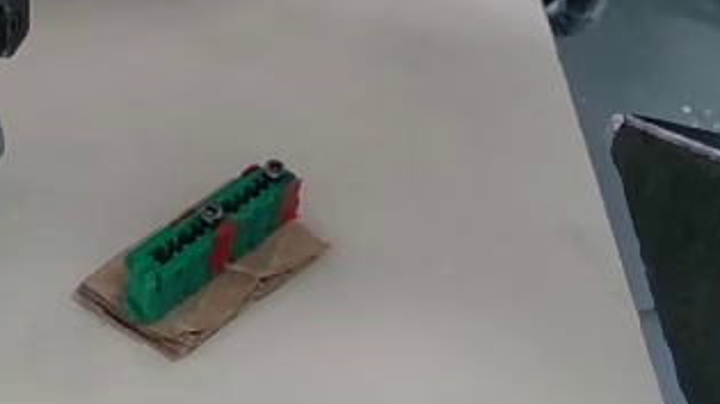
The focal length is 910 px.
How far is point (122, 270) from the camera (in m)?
0.199
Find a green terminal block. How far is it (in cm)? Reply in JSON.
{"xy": [170, 268], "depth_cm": 18.5}
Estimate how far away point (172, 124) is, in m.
0.249
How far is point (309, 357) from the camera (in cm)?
19.0
